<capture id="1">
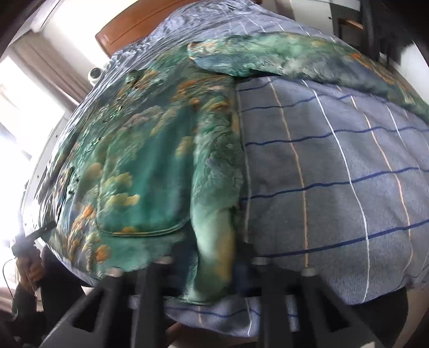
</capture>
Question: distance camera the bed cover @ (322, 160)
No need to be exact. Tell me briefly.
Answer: It's about 12 centimetres away.

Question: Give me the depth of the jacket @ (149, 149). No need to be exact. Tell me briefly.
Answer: That's 16 centimetres.

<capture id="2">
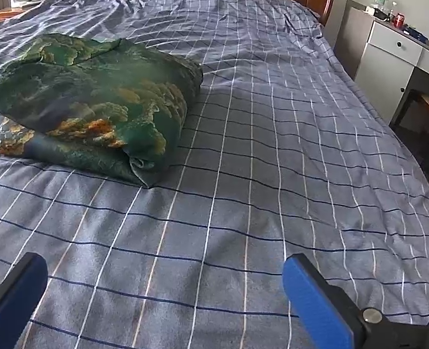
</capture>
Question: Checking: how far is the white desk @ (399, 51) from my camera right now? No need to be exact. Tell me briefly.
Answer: About 134 centimetres.

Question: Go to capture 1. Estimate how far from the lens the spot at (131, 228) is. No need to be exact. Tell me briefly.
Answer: About 13 centimetres.

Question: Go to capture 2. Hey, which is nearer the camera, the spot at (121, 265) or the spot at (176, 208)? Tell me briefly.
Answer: The spot at (121, 265) is nearer the lens.

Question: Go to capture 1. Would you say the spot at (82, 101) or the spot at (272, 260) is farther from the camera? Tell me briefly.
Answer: That's the spot at (82, 101).

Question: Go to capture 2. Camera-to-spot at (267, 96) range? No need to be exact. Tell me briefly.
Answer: It's about 67 centimetres away.

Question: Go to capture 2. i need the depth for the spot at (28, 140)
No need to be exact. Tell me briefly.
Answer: About 33 centimetres.

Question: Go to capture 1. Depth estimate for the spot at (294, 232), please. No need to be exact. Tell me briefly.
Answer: Close to 10 centimetres.

